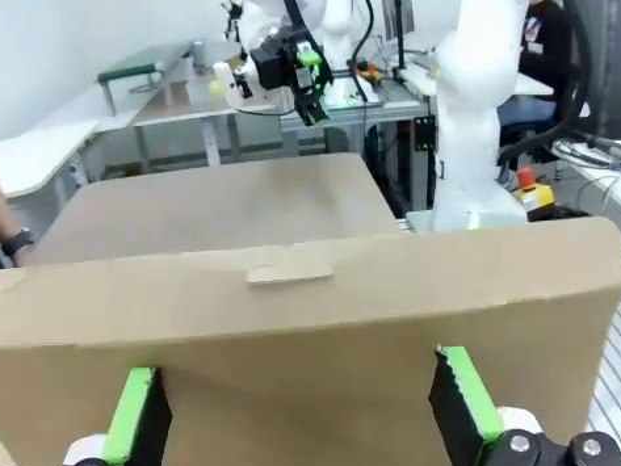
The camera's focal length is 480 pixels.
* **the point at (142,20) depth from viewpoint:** 298 cm
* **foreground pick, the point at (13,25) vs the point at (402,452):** the point at (402,452)
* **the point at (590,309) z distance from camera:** 13 cm
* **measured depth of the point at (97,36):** 298 cm
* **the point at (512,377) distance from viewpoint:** 13 cm
